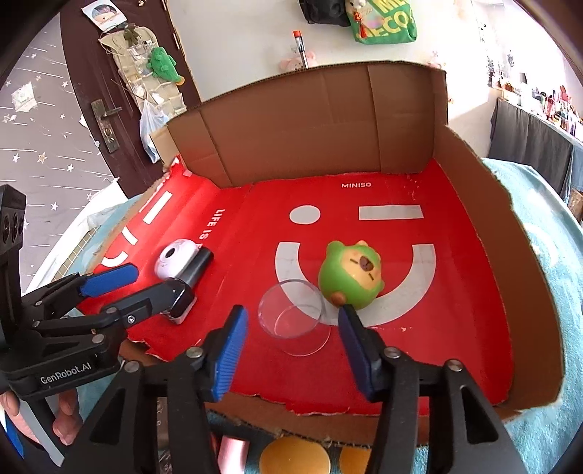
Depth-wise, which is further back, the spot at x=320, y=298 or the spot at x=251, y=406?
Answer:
The spot at x=320, y=298.
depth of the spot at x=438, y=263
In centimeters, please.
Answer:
15.0 cm.
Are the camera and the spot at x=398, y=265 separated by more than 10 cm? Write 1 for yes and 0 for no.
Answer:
1
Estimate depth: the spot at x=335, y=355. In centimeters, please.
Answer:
13.0 cm.
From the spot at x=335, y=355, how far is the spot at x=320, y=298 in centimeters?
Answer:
4.5 cm.
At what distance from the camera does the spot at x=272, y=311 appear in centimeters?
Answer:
16.1 cm.
